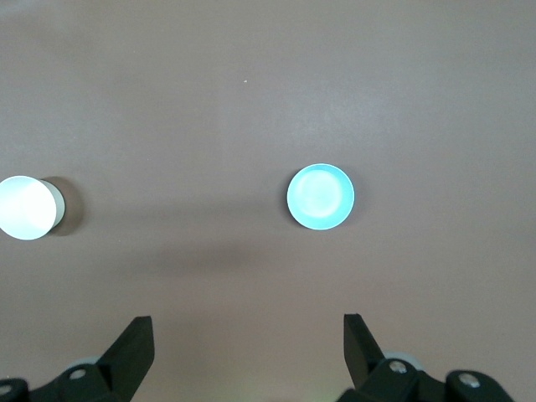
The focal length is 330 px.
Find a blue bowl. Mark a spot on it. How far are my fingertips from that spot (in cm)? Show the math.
Where the fingertips would meet: pixel (248, 320), depth ~ 16.4 cm
Blue bowl: pixel (321, 196), depth ~ 61.8 cm
Ahead = object depth - fingertip depth = 61.8 - 16.4 = 45.4 cm
Right of the fingertips ~ 10.8 cm
Down from the fingertips ~ -7.1 cm
Straight-line distance = sqrt(ahead**2 + right**2 + down**2) = sqrt(45.4**2 + 10.8**2 + (-7.1)**2) = 47.2 cm
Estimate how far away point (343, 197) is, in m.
0.603
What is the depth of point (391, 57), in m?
0.576
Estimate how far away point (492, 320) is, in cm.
64.5
